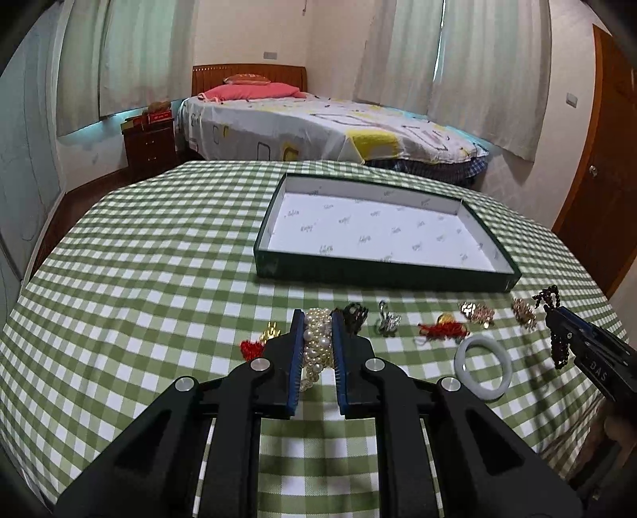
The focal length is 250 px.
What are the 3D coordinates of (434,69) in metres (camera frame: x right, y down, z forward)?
(0.911, -1.478, 1.345)

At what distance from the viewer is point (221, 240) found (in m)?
0.290

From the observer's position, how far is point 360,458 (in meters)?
0.123

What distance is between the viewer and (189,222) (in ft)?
1.030

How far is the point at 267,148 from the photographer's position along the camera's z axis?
0.853 metres

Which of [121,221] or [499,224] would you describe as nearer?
[121,221]

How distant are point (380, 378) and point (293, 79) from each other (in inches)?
121.62

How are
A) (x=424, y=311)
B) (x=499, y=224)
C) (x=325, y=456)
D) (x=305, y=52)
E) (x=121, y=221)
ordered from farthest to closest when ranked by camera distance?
(x=305, y=52) → (x=499, y=224) → (x=121, y=221) → (x=424, y=311) → (x=325, y=456)

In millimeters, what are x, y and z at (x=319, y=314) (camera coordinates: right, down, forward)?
(0, 31, 131)

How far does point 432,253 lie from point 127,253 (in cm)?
40.8

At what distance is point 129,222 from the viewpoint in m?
0.305

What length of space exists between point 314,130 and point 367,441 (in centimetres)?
72.8

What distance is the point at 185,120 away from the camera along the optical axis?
1.620 metres

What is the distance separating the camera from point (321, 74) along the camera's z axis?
2223mm

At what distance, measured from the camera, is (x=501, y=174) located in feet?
4.465

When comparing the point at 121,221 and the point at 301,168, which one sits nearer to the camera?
the point at 121,221

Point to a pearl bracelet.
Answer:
[317,346]

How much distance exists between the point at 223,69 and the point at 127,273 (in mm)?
2524
